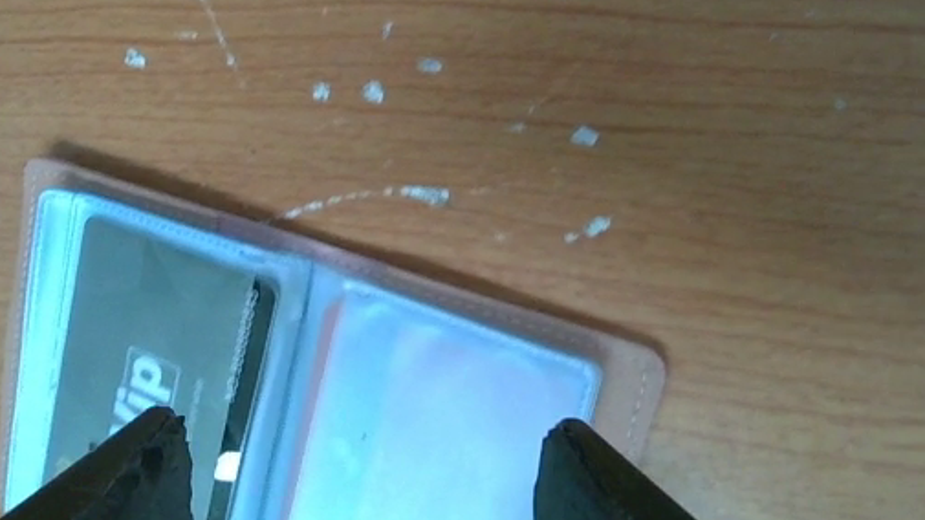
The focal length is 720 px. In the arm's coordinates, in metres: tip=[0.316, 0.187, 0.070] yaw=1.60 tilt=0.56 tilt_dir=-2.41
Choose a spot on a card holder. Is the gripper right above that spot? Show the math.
Card holder: pixel (370, 405)
Spot straight below the gripper: (470, 344)
Error right in the picture ≈ -0.021 m
Error up in the picture ≈ -0.015 m
Picture right, in the arm's axes = (cos(yaw), sin(yaw)) = (cos(1.60), sin(1.60)) = (-0.029, 1.000)
Picture up, in the arm's axes = (-sin(yaw), cos(yaw)) = (-1.000, -0.029)
Move = error right * picture right + error up * picture up = -0.021 * (-0.029, 1.000) + (-0.015) * (-1.000, -0.029) = (0.016, -0.021) m
Target = tip + move = (0.316, 0.187) + (0.016, -0.021) = (0.332, 0.166) m
Length of the move = sqrt(0.016^2 + (-0.021)^2) = 0.026 m
Lined up (within 0.02 m)? 0.026 >= 0.02, so no
